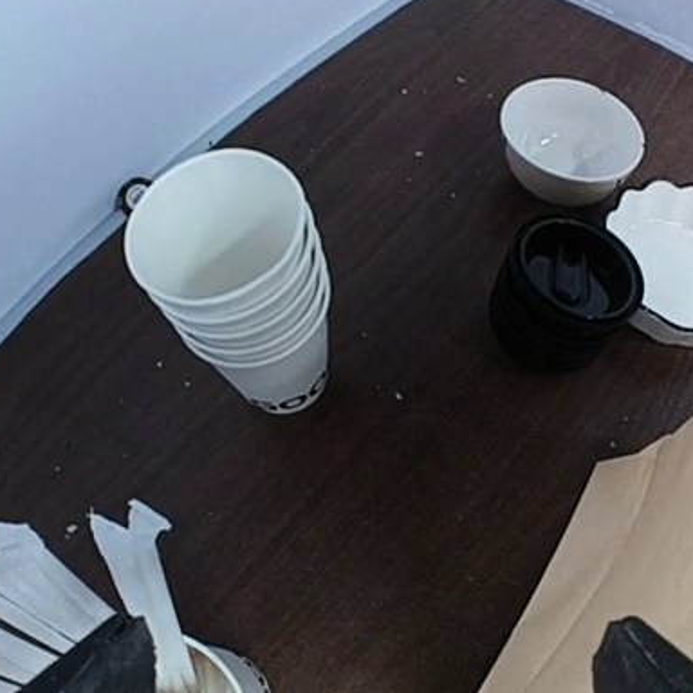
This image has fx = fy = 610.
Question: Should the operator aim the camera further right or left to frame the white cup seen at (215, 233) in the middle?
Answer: Left.

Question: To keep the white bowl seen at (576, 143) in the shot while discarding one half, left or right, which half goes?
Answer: Left.

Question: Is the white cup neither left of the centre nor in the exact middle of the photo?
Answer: No.

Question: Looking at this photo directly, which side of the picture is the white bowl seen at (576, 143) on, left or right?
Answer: Right.

